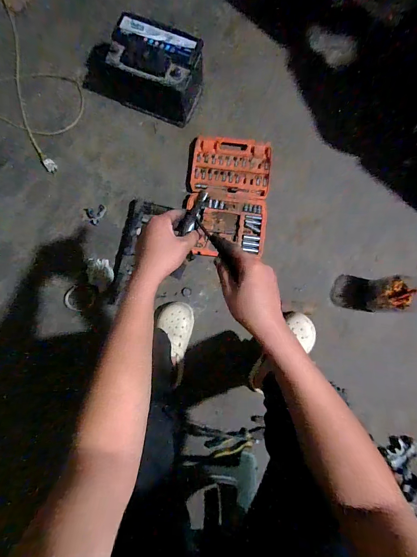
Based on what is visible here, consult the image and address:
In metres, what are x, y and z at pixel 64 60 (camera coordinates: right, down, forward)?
(-0.495, -0.746, 0.990)

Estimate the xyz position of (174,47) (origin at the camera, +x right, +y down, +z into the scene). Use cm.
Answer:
(-9.3, -63.4, 79.4)

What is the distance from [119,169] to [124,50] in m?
0.323

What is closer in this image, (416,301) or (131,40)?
(131,40)

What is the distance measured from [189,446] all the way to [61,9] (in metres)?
1.504

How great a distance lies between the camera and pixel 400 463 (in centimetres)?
82.2

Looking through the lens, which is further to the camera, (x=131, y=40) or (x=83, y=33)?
(x=83, y=33)

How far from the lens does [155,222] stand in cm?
40.2

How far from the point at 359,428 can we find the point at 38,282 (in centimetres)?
95.9

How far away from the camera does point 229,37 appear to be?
3.315 ft

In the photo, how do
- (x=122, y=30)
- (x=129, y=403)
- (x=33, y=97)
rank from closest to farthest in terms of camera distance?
(x=129, y=403) < (x=122, y=30) < (x=33, y=97)

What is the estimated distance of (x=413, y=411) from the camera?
0.902 meters

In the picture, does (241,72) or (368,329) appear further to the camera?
(241,72)

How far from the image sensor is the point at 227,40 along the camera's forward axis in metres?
1.012

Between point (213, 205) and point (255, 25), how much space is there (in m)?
0.681

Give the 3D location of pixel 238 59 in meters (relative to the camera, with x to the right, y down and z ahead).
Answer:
(0.105, -0.770, 1.017)

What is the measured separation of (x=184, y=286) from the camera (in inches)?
35.57

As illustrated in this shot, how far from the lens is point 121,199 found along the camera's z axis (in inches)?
36.74

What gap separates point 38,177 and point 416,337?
4.292 feet

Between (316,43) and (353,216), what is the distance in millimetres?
635

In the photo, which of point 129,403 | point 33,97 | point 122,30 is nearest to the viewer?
point 129,403

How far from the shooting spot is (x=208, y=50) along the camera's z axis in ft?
3.304

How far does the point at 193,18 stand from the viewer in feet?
3.294
